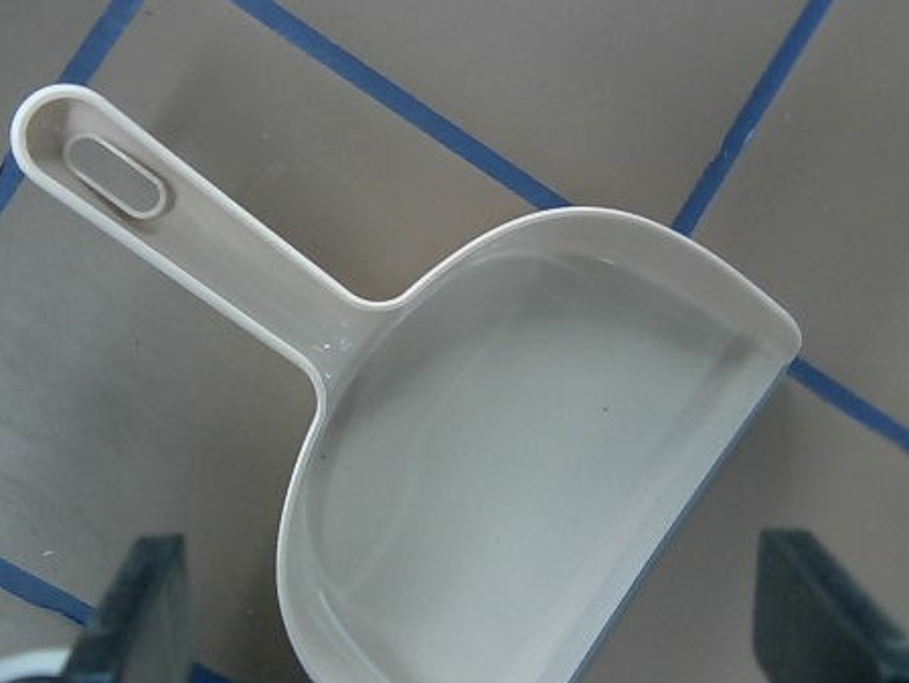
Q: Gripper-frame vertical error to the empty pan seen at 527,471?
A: 3.0 inches down
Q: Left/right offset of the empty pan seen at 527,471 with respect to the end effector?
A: 1.4 inches right
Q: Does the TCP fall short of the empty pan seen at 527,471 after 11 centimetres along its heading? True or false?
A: true
